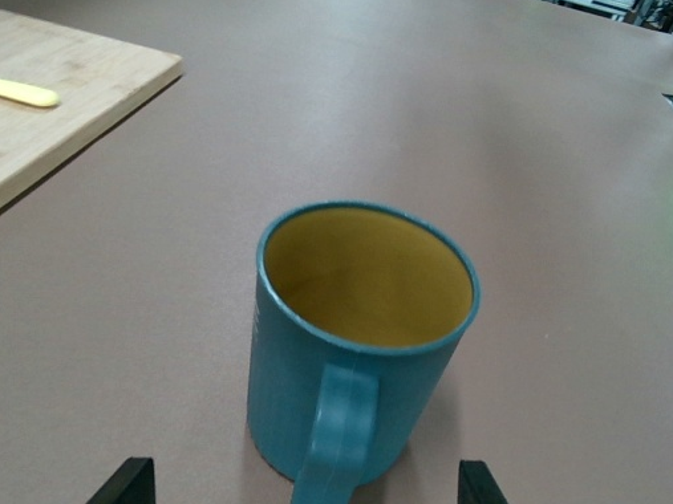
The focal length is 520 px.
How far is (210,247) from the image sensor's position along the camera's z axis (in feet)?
1.053

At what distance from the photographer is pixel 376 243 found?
0.219 metres

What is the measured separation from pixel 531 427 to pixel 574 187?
0.306m

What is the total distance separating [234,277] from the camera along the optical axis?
11.93 inches

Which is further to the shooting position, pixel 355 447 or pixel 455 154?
pixel 455 154

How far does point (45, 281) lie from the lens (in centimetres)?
27.3

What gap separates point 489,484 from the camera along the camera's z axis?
0.130 m

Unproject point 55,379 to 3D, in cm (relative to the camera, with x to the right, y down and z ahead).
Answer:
(-12.7, 5.8, 22.9)

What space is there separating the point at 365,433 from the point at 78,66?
433 millimetres

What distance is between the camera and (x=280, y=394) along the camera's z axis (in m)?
0.184

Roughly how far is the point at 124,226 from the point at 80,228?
25 millimetres

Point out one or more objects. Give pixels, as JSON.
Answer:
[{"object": "cup", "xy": [357, 337]}]

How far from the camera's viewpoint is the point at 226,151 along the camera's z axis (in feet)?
1.369

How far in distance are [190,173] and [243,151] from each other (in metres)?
0.056

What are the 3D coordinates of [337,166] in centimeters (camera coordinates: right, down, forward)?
(0.1, -7.1, 43.5)

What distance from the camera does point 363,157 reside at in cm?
45.8

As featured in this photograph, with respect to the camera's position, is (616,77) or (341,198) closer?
(341,198)

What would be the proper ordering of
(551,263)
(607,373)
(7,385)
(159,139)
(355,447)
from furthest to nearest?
(159,139), (551,263), (607,373), (7,385), (355,447)
